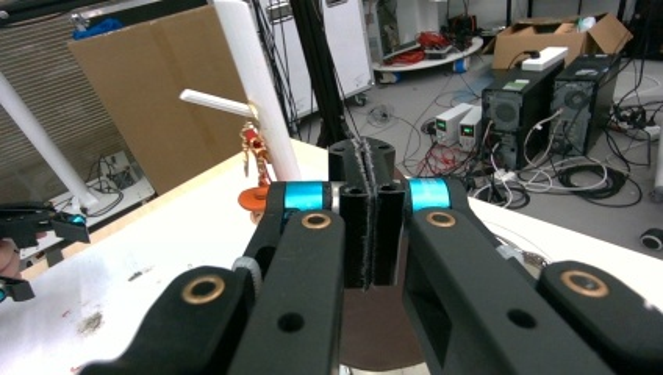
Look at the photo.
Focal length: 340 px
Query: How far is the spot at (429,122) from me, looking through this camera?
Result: Depth: 207.8 centimetres.
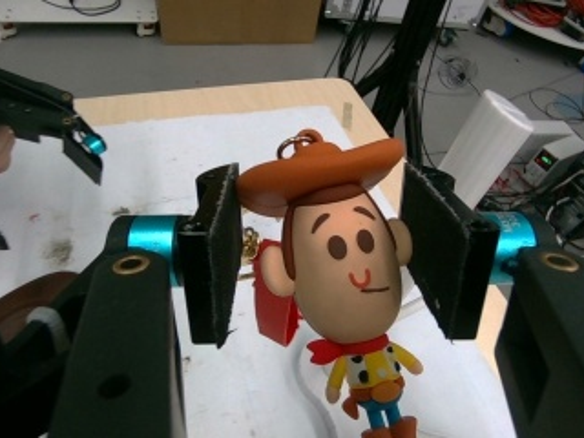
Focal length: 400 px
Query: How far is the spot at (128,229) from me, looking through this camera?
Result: Depth: 8.6 centimetres.
